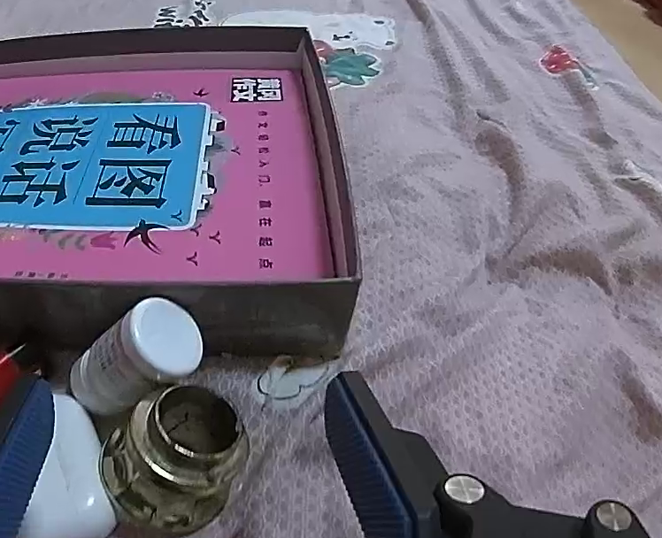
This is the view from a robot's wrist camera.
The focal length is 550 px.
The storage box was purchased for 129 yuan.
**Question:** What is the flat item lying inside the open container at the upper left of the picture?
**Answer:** A book

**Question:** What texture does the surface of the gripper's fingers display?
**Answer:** Fine parallel ridges

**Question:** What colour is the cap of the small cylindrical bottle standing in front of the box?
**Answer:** The cap of the bottle is white.

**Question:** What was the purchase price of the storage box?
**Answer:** 129 yuan

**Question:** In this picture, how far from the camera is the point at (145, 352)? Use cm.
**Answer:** 15.1 cm

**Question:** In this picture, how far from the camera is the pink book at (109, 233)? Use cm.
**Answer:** 22.2 cm

